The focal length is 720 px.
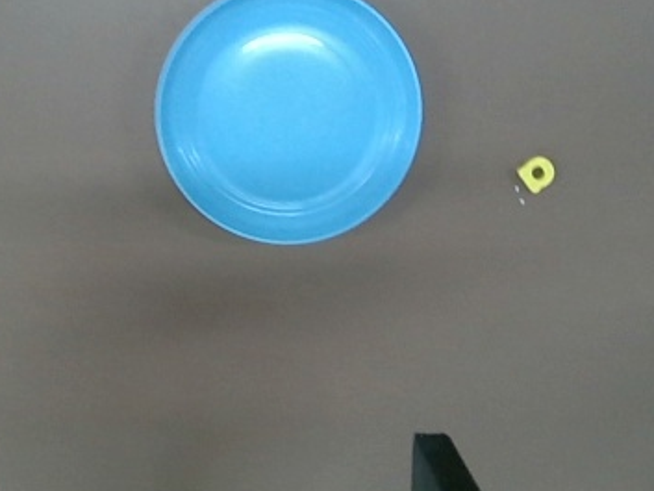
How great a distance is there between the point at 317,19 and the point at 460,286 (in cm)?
24.7

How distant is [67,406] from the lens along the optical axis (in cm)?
60.2

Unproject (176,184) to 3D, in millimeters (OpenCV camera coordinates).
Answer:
(-118, -48, 555)

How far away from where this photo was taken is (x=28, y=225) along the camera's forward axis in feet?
1.812

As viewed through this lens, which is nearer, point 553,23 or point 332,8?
point 332,8

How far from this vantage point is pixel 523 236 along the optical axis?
60.4 centimetres

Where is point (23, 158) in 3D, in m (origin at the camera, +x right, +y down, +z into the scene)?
(-0.238, -0.067, 0.536)

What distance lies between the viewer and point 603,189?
601 millimetres

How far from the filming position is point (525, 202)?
0.596 metres

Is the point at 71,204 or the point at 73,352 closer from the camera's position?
the point at 71,204

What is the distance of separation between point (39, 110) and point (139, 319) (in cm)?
18.7

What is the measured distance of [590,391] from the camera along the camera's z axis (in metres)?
0.652

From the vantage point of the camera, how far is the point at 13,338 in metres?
0.579

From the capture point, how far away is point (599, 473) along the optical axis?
67.7cm

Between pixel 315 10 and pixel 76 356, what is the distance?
34.1cm

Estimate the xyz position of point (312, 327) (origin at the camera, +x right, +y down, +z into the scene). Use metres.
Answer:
(-0.014, 0.066, 0.605)

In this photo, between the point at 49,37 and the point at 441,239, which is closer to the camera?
the point at 49,37

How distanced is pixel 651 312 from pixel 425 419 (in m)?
0.209

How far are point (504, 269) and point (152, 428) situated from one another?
324 mm

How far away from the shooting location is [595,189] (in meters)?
0.600

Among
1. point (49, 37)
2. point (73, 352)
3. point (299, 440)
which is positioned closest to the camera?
point (49, 37)

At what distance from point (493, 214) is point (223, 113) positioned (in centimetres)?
23.2

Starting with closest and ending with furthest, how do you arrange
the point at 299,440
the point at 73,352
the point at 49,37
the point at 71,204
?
the point at 49,37 < the point at 71,204 < the point at 73,352 < the point at 299,440
